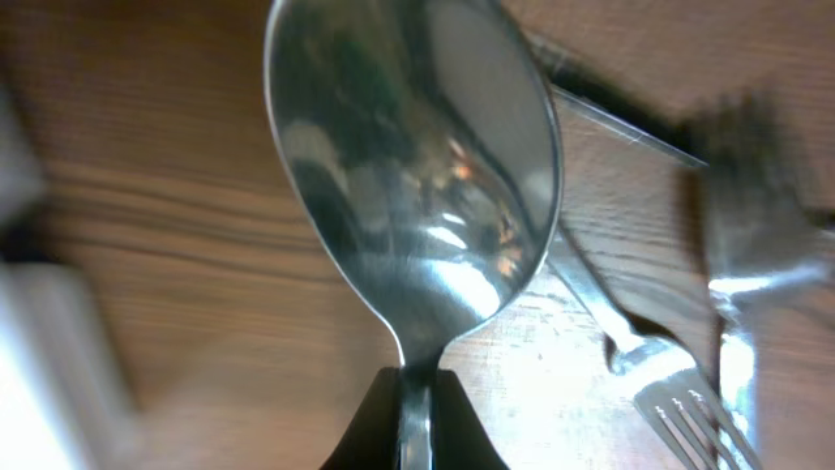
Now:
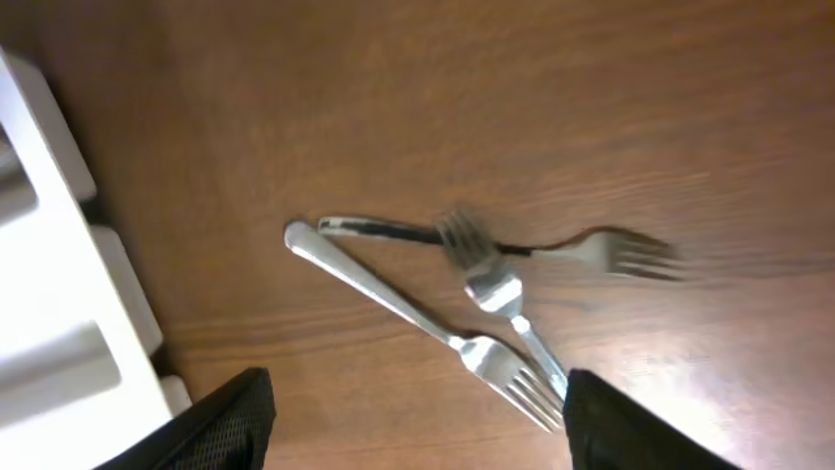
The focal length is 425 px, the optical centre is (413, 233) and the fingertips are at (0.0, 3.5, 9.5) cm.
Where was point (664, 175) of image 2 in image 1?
out of view
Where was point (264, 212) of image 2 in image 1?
out of view
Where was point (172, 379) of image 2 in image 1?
[49, 271]
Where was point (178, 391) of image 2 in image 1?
[54, 295]
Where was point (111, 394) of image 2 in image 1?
out of view
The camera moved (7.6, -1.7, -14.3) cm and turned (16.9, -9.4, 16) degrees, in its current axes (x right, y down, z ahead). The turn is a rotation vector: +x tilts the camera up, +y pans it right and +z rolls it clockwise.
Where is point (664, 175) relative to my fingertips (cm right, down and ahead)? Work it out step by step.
In image 1: out of view, so can't triangulate
Depth by eye ~ 22.9 cm
Right of the camera ~ 13.7 cm
Down from the camera ~ -3.1 cm
Offset = (right, down, depth) - fingertips = (13.7, -3.1, 22.9) - (0.0, 3.5, 9.5) = (13.7, -6.6, 13.4) cm
Would closing now pinch that exact spot? no
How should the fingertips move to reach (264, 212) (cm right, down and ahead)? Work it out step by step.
In image 1: out of view, so can't triangulate
Depth by eye ~ 25.7 cm
Right of the camera = (x - centre x) * depth / focal length = (264 - 413) * 25.7 / 425 = -9.0 cm
Down from the camera = (y - centre y) * depth / focal length = (212 - 233) * 25.7 / 425 = -1.3 cm
Offset = (right, down, depth) - fingertips = (-9.0, -1.3, 25.7) - (0.0, 3.5, 9.5) = (-9.0, -4.8, 16.2) cm
Would closing now pinch that exact spot? no
